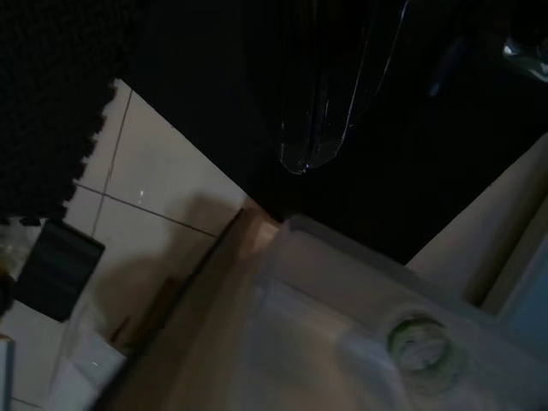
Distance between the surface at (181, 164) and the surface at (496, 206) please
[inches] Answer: about 25.1 inches
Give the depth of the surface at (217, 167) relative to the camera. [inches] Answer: about 27.2 inches
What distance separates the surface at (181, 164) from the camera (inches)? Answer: about 27.3 inches
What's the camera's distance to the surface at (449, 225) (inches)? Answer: about 27.2 inches
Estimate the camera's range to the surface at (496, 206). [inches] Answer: about 26.6 inches
